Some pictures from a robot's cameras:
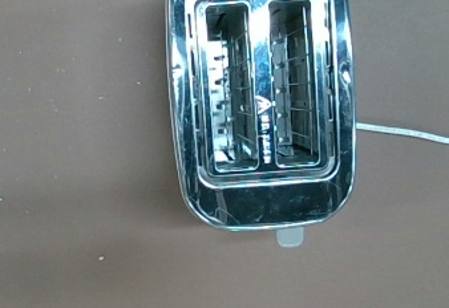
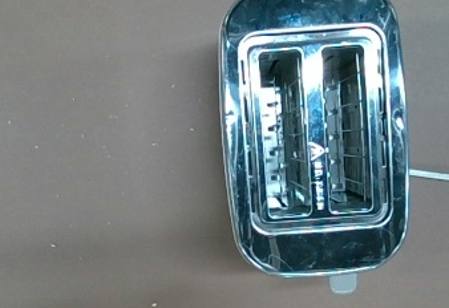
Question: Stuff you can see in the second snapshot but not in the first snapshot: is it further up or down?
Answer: up

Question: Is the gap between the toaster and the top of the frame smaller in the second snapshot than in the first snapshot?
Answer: no

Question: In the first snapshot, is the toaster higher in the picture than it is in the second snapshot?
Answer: yes

